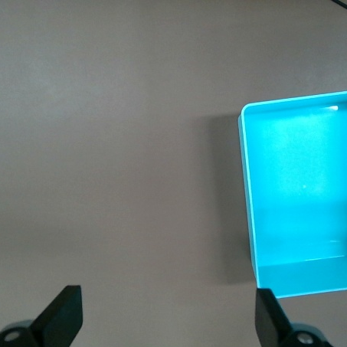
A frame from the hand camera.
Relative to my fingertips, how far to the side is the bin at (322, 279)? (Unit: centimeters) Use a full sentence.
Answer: Seen from the wrist camera, the bin at (322, 279) is offset from the fingertips by 24.6 cm right.
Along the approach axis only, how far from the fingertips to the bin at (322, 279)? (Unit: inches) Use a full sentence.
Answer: The bin at (322, 279) lies ahead of the gripper tips, along the gripper axis, by 13.3 in.
